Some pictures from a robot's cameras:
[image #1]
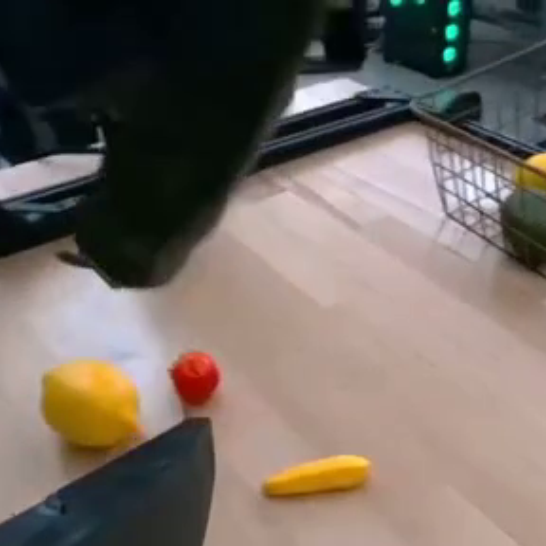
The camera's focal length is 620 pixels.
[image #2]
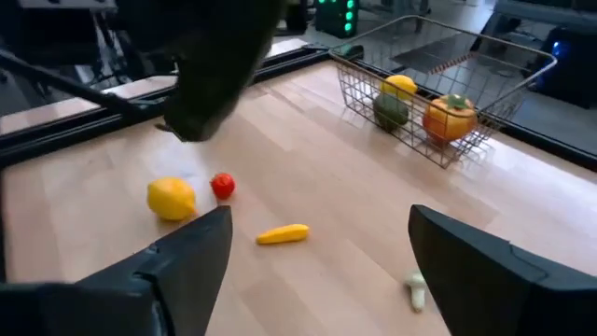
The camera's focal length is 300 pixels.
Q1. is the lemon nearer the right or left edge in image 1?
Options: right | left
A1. left

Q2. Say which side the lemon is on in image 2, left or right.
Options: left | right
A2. left

